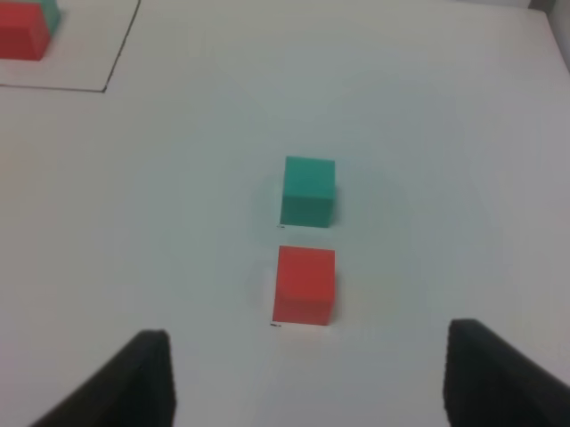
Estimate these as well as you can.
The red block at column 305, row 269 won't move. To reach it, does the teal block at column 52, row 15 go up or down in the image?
Down.
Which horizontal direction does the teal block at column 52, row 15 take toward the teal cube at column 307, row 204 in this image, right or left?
Right.
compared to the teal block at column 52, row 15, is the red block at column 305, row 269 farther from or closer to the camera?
Closer.
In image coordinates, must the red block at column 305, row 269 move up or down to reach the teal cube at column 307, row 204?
Up.
